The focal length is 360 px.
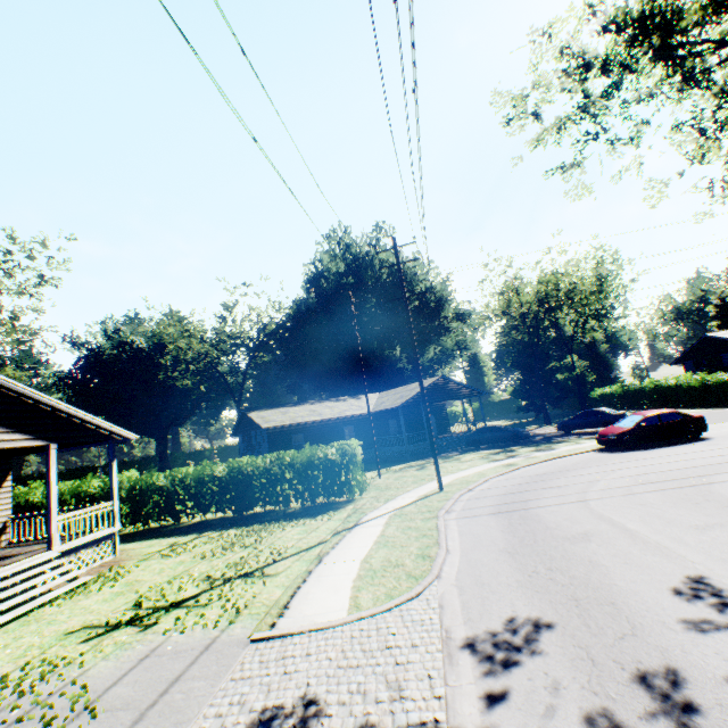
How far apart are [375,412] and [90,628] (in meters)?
27.0

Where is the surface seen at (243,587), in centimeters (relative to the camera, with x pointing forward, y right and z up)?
(884, -291, -543)

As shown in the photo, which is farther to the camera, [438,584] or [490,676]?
[438,584]

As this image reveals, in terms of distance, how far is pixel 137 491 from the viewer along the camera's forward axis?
19766 mm

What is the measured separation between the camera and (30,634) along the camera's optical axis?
27.1ft

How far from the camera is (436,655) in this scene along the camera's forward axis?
518 cm

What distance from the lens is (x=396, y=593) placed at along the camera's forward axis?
712 cm

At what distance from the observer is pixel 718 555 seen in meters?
6.72

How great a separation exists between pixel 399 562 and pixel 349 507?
295 inches

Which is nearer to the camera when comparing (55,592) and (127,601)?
(127,601)

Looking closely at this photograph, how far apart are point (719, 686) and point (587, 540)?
180 inches

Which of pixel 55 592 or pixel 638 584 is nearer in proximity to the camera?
pixel 638 584

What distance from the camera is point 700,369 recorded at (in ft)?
132

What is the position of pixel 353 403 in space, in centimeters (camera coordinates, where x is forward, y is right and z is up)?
(3700, -110, -399)

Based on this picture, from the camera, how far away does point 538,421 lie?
4991 cm

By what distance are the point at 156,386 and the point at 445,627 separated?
6215cm

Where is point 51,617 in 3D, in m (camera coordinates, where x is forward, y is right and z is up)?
(9.07, -7.78, -6.31)

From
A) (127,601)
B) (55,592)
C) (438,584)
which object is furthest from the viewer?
(55,592)

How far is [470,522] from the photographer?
11055 mm

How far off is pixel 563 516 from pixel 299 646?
785 cm

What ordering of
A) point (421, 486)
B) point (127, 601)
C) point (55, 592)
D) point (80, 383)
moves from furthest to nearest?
1. point (80, 383)
2. point (421, 486)
3. point (55, 592)
4. point (127, 601)

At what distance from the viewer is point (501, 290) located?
4088cm

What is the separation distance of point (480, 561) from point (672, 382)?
1645 inches
